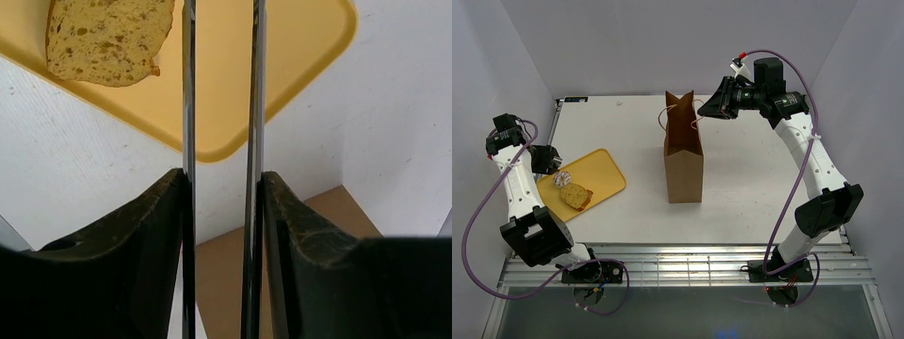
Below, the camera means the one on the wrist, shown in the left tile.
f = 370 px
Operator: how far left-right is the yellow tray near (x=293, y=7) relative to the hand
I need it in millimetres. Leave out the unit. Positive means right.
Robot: 55
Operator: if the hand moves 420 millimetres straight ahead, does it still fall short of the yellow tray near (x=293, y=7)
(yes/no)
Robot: no
